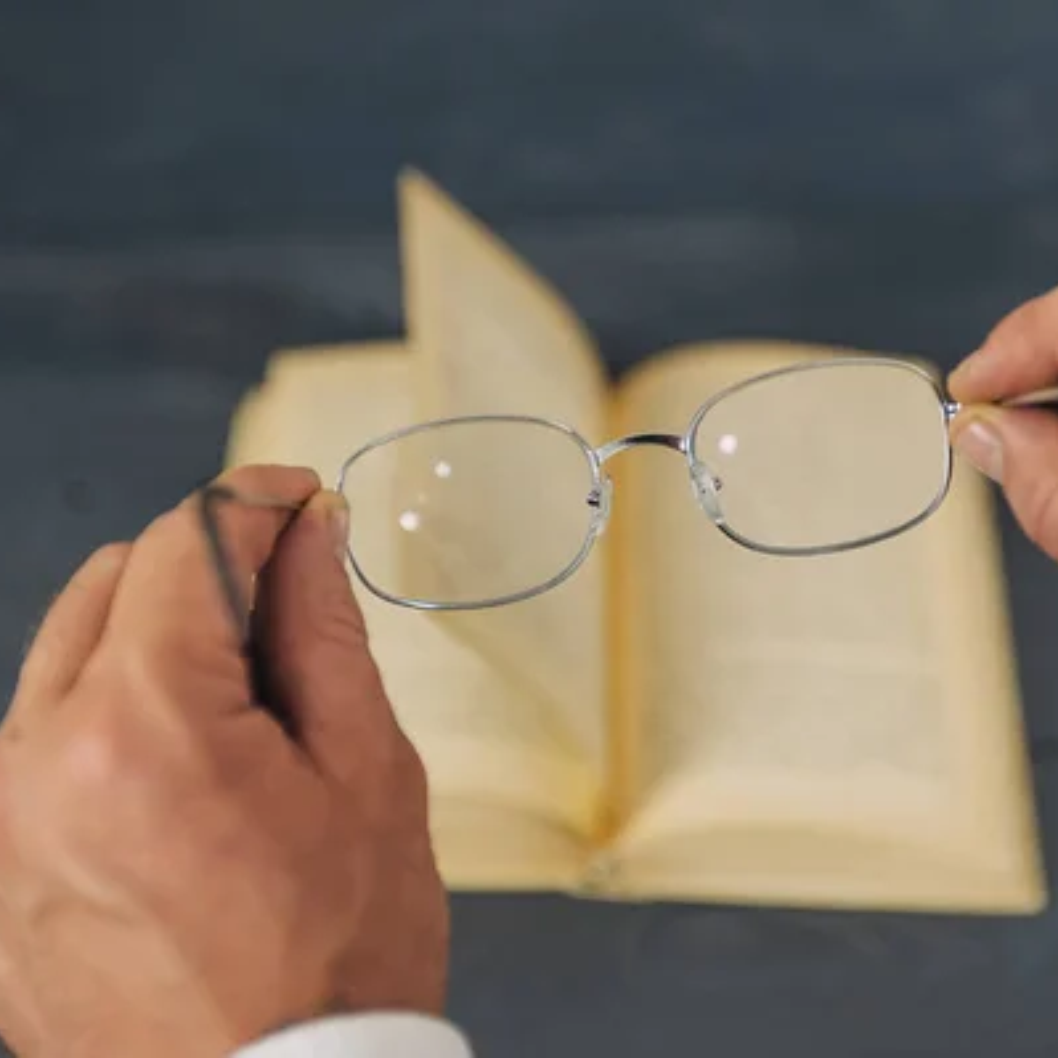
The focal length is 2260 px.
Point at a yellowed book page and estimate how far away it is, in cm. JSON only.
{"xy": [526, 465], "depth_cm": 53.3}
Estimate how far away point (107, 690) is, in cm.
41.0
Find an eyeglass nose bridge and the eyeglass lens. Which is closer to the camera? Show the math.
Eyeglass nose bridge: pixel (677, 446), depth ~ 50.8 cm
Eyeglass lens: pixel (825, 454), depth ~ 57.9 cm
Depths: 50.8 < 57.9
Closer: eyeglass nose bridge
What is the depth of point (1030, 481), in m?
0.45
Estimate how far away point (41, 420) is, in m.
0.62
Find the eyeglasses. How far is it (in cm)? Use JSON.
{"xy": [735, 470], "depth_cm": 55.1}
